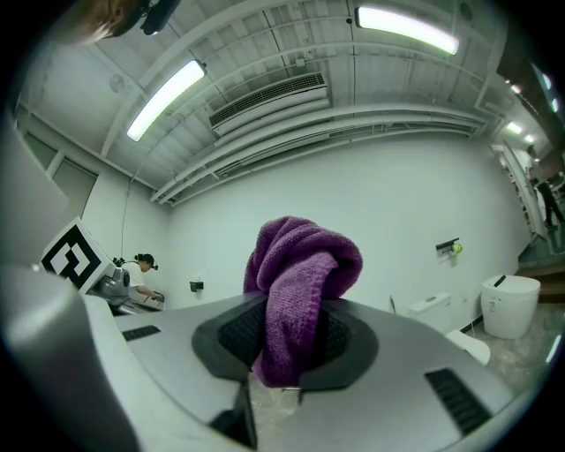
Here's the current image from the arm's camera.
What's the camera depth reading for point (x=380, y=254) in feet? Digits only.
3.5
How far from the camera would you say point (x=286, y=140) is in feet? Digits only.
4.4
From the camera, how far is point (x=190, y=250) in feet? Digits only.
5.8
Along the viewing direction, how far away is point (x=174, y=252) in feet? Digits only.
6.2
Need the closer of point (x=318, y=222) and point (x=301, y=178) to the camera.
point (x=318, y=222)
how far point (x=174, y=252) from point (x=215, y=111)
I need it in feet. Digits only.
7.2
